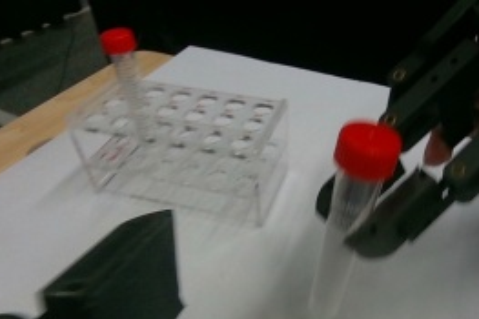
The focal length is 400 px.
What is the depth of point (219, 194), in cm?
34.5
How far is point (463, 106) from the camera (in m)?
0.177
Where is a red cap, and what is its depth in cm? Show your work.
Location: (366, 154)
Opposite edges: (336, 143), (398, 158)
Apparent size = √((398 − 336)² + (158 − 143)²) = 64 px
Physical size ≈ 2.1 cm
Distance = focal length × physical size ÷ apparent size = 400 × 2.1 ÷ 64 = 13.1 cm
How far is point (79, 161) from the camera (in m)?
0.378
